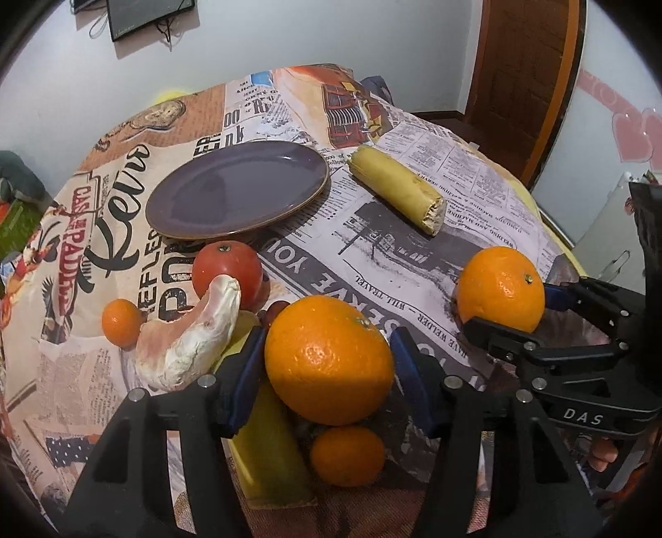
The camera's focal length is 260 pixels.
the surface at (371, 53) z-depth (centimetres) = 110.2
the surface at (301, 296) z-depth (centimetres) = 16.9
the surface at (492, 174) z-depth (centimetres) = 27.3
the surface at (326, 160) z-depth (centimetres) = 25.3
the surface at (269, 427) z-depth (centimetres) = 9.4
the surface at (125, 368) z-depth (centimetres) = 13.2
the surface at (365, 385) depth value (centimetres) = 8.8
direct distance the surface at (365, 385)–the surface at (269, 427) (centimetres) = 4.8
